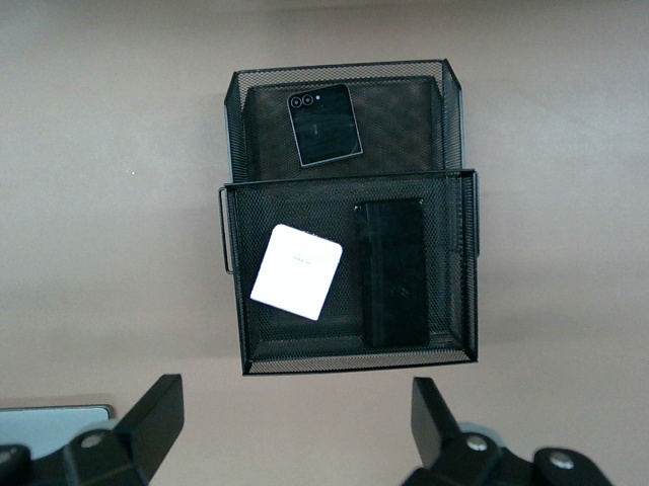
Alignment to the long black phone, two components please: lateral and vertical. Answer in cm. Count right and down as positive.
[8.2, -0.3]
Would the hand remain short of the long black phone following a 60 cm forward move along its axis?
Nope.
